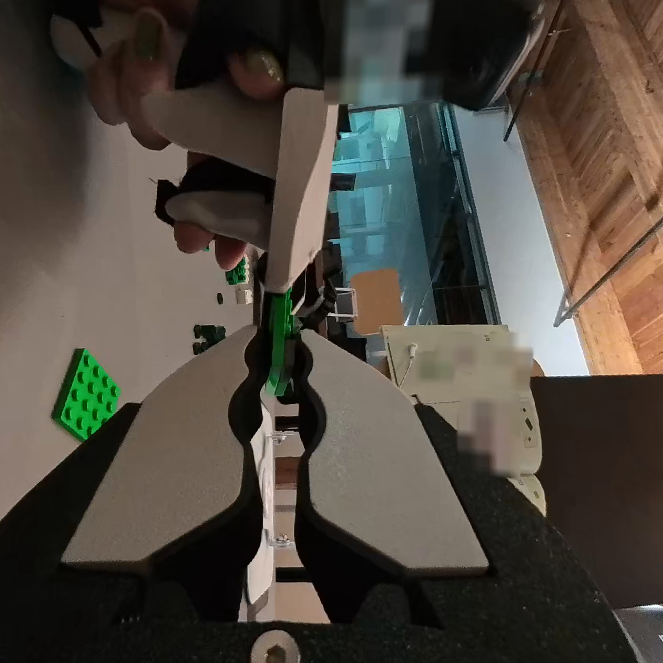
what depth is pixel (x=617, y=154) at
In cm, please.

429.2 cm.

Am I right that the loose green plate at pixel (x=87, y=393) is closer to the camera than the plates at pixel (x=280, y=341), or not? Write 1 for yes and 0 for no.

0

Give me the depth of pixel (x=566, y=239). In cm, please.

469.9 cm.

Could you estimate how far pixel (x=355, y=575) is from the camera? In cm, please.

6.6 cm.

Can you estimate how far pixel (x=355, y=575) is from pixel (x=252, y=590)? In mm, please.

424 mm.

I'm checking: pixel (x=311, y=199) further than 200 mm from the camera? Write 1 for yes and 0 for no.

0

